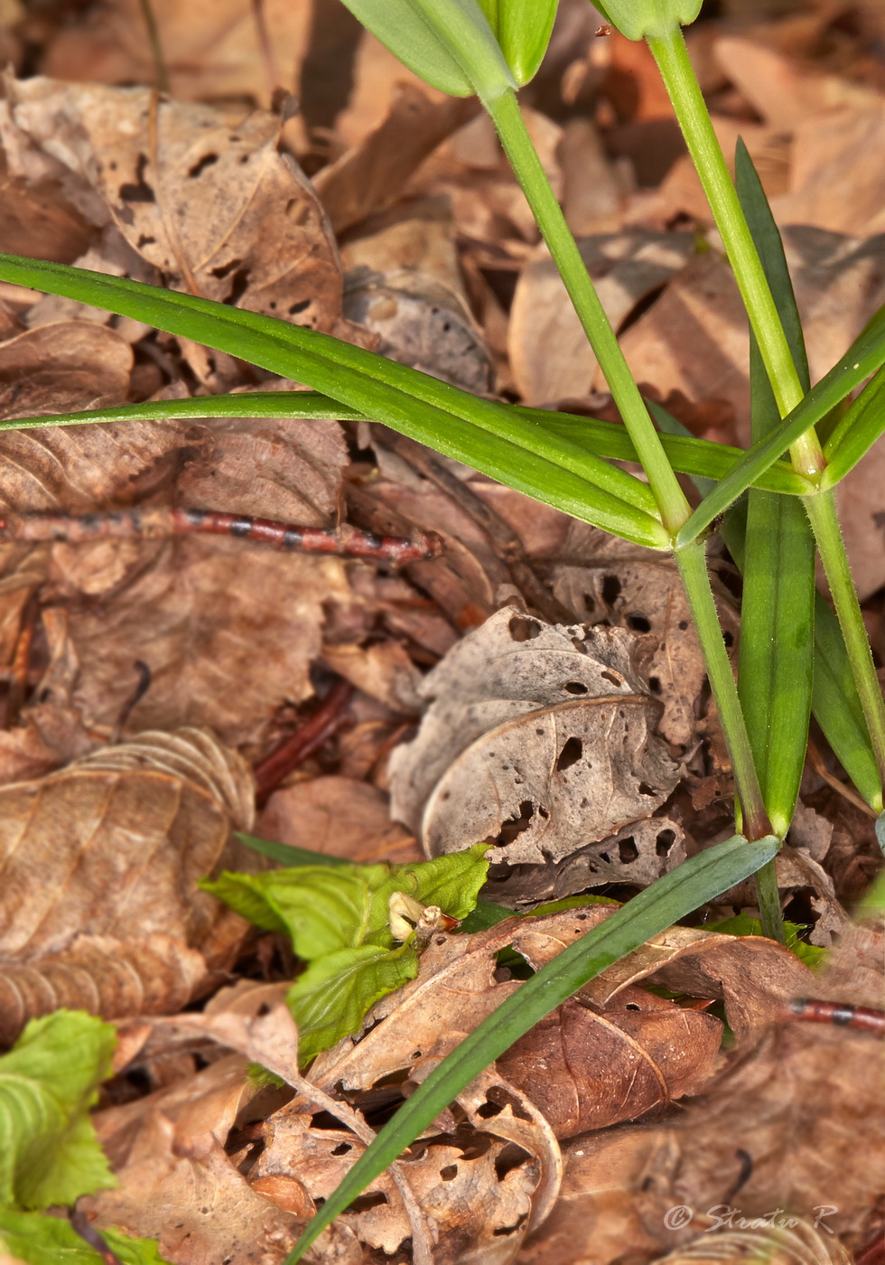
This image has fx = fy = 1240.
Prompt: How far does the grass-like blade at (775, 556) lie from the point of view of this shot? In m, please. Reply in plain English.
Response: The grass-like blade at (775, 556) has a depth from the camera of 0.103 meters.

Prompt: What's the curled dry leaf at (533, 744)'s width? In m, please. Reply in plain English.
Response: A grasp on the curled dry leaf at (533, 744) requires a jaw opening of about 0.022 meters.

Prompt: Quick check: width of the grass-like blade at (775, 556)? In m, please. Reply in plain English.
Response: The real-world width of the grass-like blade at (775, 556) is close to 0.005 meters.

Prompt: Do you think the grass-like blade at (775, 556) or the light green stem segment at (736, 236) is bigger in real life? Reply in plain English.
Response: Comparing the grass-like blade at (775, 556) and the light green stem segment at (736, 236), the one that measures more along its longest axis is the grass-like blade.

